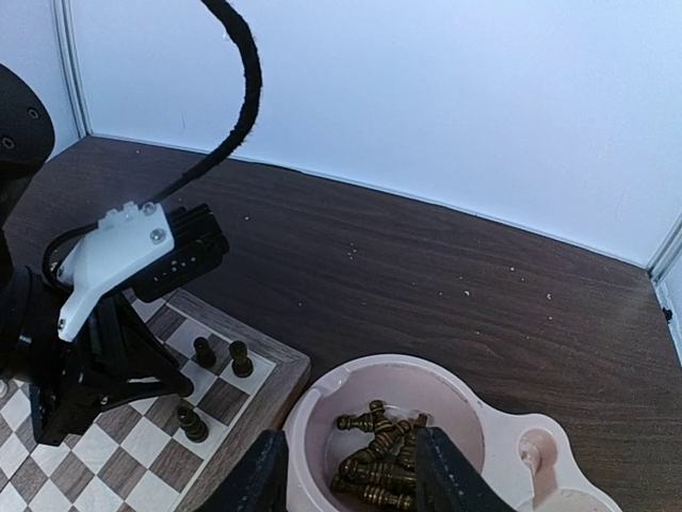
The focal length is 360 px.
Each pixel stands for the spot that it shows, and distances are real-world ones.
Measured point to point, the spot at [475, 465] and the spot at [581, 286] are three hundred twenty-four millimetres apart.
The spot at [581, 286] is at a depth of four hundred twelve millimetres.
In terms of distance to the camera, between the spot at [475, 465] and the spot at [57, 190] the larger belongs to the spot at [57, 190].
Measured from the camera, the spot at [650, 196] is four hundred eighteen millimetres away.
